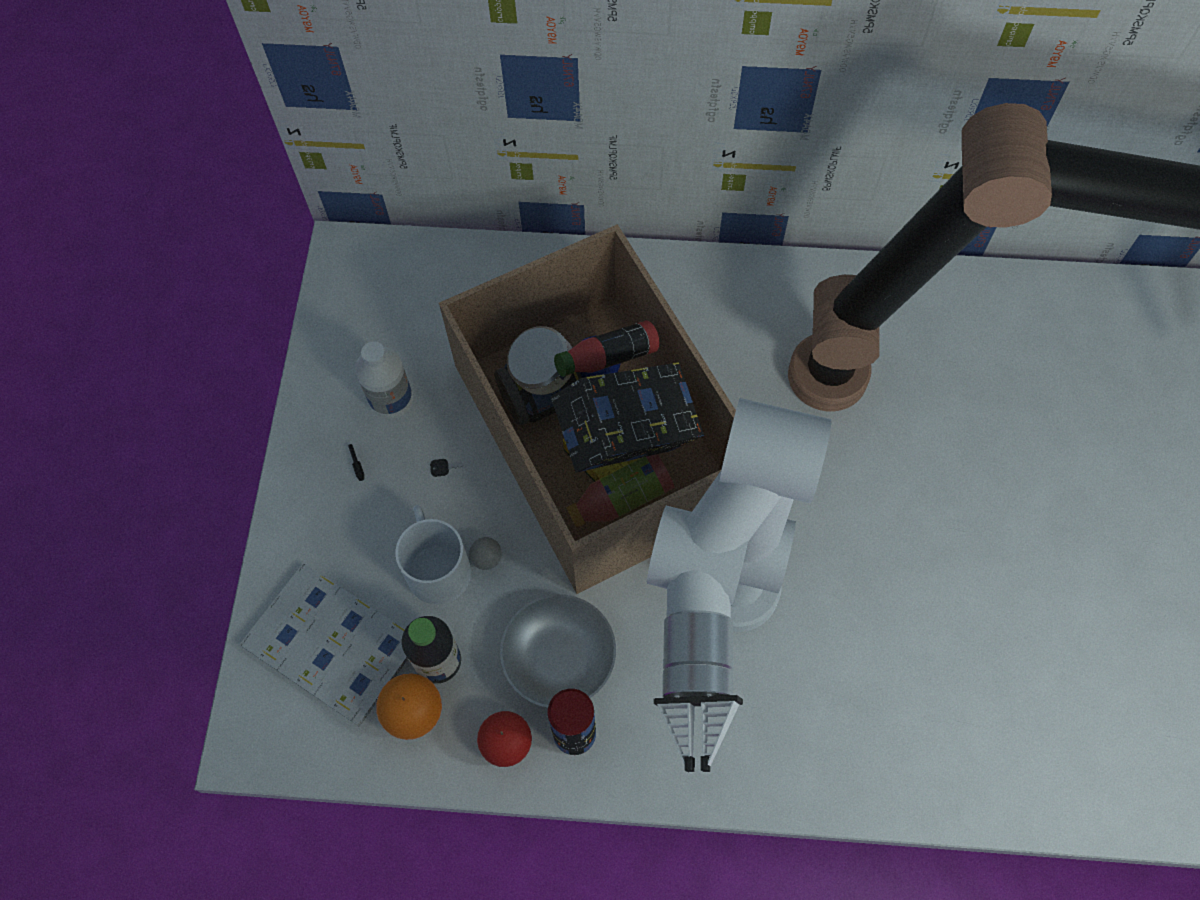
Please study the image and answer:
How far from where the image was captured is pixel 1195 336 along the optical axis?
5.452ft

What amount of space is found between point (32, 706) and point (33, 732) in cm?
4.8

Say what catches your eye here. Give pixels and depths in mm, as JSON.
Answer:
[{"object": "bowl", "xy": [557, 648], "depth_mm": 1482}, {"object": "bottle", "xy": [431, 649], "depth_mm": 1372}]

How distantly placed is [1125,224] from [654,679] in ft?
3.044

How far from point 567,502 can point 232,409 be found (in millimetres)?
1094

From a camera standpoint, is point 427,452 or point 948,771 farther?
point 427,452

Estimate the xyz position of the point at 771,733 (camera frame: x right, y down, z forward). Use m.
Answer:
(0.211, 0.349, 1.439)

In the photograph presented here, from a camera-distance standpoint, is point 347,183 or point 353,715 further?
point 347,183

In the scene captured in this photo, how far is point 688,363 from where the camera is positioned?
1.503 m

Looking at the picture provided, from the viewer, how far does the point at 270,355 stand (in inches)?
96.02

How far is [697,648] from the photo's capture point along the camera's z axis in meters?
1.176

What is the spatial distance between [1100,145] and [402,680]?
1.115 m

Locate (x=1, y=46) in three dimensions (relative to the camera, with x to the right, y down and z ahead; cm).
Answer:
(-143.4, -96.7, 280.2)

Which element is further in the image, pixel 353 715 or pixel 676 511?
pixel 353 715

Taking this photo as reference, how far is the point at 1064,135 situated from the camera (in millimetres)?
1499

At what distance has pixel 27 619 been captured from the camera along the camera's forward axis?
2.209m

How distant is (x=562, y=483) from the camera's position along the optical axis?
1.578 metres

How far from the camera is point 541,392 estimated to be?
1.514 m
